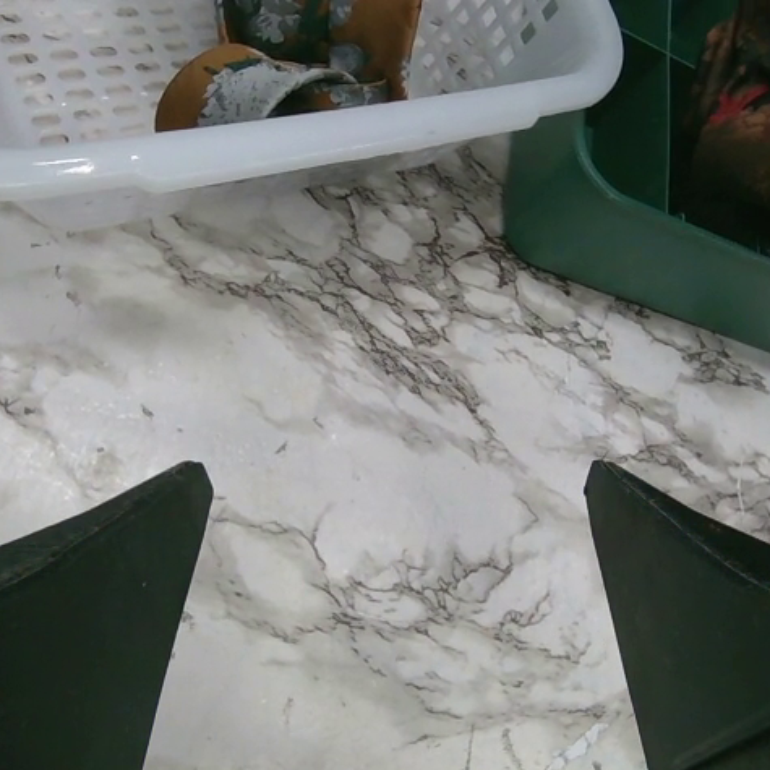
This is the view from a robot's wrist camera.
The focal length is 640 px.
The correct sideways move for the gripper to avoid the green compartment tray at [589, 219] is to the left.
In image terms, to be aligned with the gripper, the basket at [29, 96] must travel to the right.
In image terms, the vertical direction the basket at [29, 96] must move to reach the green compartment tray at [589, 219] is down.
